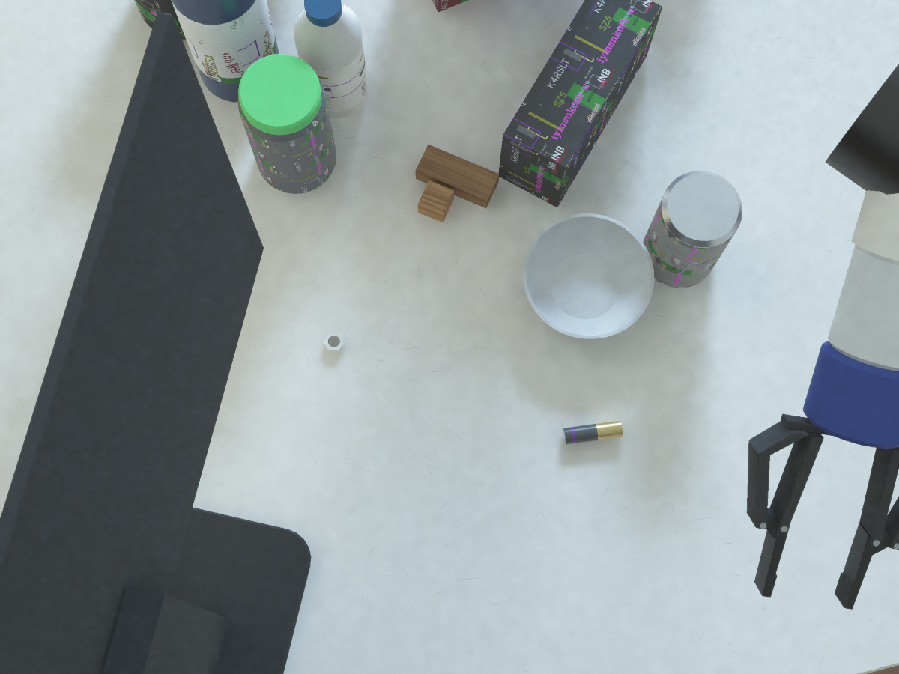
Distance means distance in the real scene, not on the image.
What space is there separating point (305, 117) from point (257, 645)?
0.434 m

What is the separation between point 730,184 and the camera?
3.655ft

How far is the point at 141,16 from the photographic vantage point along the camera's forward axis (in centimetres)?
126.9

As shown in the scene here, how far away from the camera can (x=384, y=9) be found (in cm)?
128.5

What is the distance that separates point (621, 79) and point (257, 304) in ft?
1.227

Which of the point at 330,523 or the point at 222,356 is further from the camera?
the point at 330,523

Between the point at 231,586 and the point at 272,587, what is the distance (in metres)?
0.034

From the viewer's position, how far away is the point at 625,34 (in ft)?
3.853

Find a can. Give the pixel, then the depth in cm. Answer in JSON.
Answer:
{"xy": [692, 228], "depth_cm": 110.2}

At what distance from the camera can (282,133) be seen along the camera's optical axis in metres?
1.107

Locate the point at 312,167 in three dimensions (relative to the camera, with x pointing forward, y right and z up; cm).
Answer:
(118.5, -11.9, 14.7)

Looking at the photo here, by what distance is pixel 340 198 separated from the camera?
1236 millimetres

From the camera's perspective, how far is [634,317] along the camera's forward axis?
46.10 inches

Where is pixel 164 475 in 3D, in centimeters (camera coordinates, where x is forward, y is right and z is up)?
(91.1, -19.0, -9.2)

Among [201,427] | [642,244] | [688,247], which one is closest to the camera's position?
[201,427]

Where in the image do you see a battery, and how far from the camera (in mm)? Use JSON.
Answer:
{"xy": [592, 432], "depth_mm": 1168}

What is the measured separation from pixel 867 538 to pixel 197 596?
0.540 metres

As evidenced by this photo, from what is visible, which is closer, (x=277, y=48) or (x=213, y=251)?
(x=213, y=251)

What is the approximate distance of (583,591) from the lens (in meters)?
1.148
